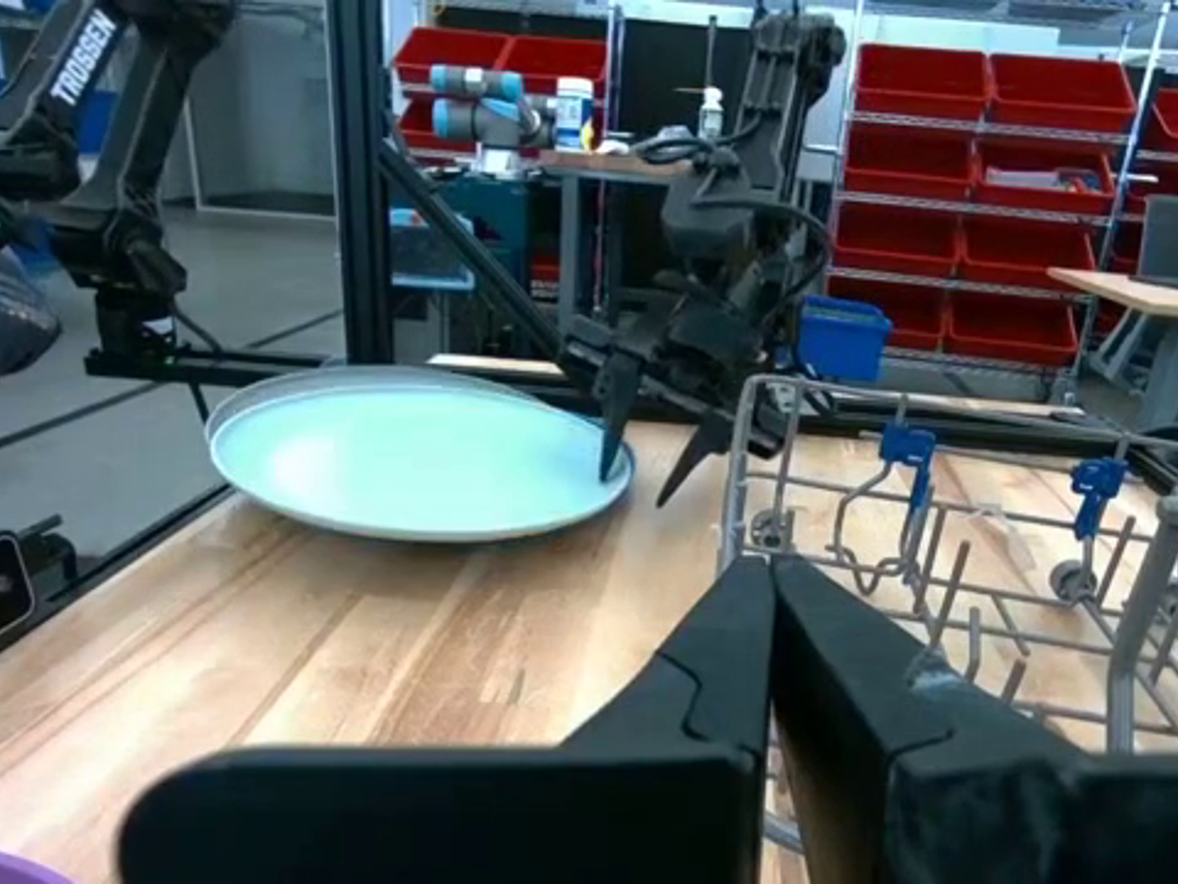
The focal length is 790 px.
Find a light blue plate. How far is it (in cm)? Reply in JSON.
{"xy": [401, 453], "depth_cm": 57.7}
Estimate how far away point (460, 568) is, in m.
0.476
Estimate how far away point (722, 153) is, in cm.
55.0
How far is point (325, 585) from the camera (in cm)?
44.7
